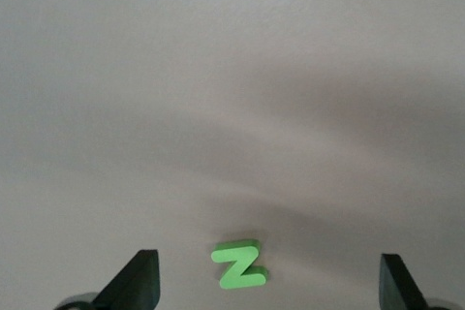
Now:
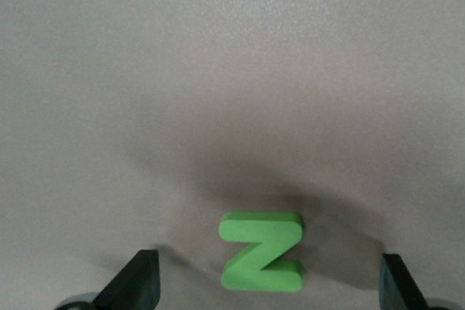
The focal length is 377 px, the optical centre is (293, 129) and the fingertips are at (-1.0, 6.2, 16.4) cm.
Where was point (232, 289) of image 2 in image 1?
[227, 288]
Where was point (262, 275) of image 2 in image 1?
[242, 278]
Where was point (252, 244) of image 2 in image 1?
[232, 262]
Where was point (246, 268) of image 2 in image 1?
[233, 275]
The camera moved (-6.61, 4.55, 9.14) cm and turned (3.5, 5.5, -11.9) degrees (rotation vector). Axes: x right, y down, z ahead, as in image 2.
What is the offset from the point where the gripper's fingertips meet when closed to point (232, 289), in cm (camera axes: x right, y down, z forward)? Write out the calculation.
Match in image 1: (227, 288)
Lens distortion: small
With the camera's turn undone = (227, 288) rotated by (-3.5, -5.5, 11.9) degrees = (151, 298)
Shift in x = 151 - 232 = -81 px
Pixels from centre = 151 - 293 = -142 px
Depth = (focal length * move right - pixels from centre * move ahead) / shift = (377 * (-6.61) - (-142) * 9.14) / (-81) = (-2491.97 - (-1297.88)) / (-81) = -1194.09 / (-81) = 14.7 cm
Right of the camera = (x - centre x) * depth / focal length = (232 - 293) * 14.7 / 377 = -2.4 cm
Down from the camera = (y - centre y) * depth / focal length = (289 - 129) * 14.7 / 377 = 6.2 cm
From the fingertips = (right, down, depth) - fingertips = (-2.4, 6.2, 14.7) - (-1.0, 6.2, 16.4) = (-1.4, 0.0, -1.7) cm
Between the fingers? yes
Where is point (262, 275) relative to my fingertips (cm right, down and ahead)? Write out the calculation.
Match in image 1: (242, 278)
Lens distortion: small
With the camera's turn undone = (242, 278) rotated by (-3.5, -5.5, 11.9) degrees = (169, 290)
Shift in x = 169 - 262 = -93 px
Pixels from centre = 169 - 293 = -124 px
Depth = (focal length * move right - pixels from centre * move ahead) / shift = (377 * (-6.61) - (-124) * 9.14) / (-93) = (-2491.97 - (-1133.36)) / (-93) = -1358.61 / (-93) = 14.6 cm
Right of the camera = (x - centre x) * depth / focal length = (262 - 293) * 14.6 / 377 = -1.2 cm
Down from the camera = (y - centre y) * depth / focal length = (275 - 129) * 14.6 / 377 = 5.7 cm
From the fingertips = (right, down, depth) - fingertips = (-1.2, 5.7, 14.6) - (-1.0, 6.2, 16.4) = (-0.2, -0.5, -1.8) cm
Between the fingers? yes
